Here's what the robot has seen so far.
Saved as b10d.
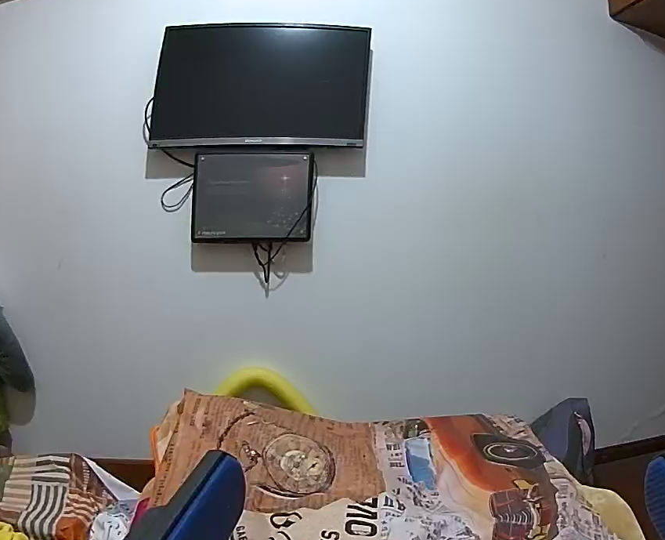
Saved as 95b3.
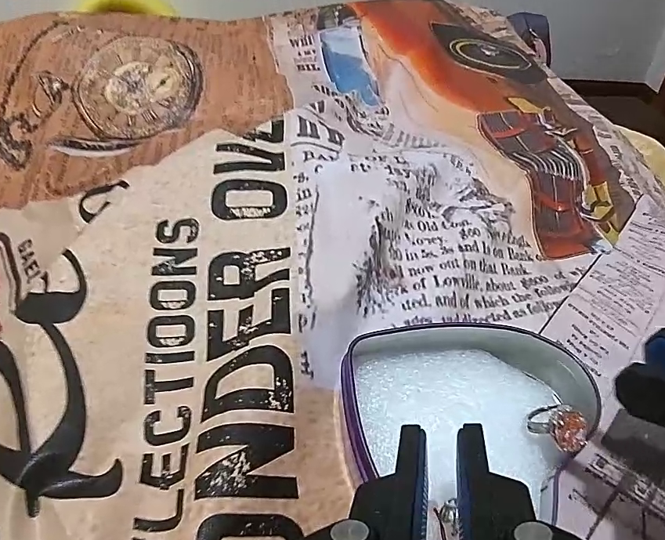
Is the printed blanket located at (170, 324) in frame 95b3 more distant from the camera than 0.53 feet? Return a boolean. True
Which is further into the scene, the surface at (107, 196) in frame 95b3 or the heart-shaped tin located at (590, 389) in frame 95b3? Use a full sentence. For the surface at (107, 196) in frame 95b3 versus the heart-shaped tin located at (590, 389) in frame 95b3, the deeper object is the surface at (107, 196) in frame 95b3.
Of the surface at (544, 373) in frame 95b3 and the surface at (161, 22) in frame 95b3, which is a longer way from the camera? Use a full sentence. Between the surface at (544, 373) in frame 95b3 and the surface at (161, 22) in frame 95b3, the greater distance from the camera belongs to the surface at (161, 22) in frame 95b3.
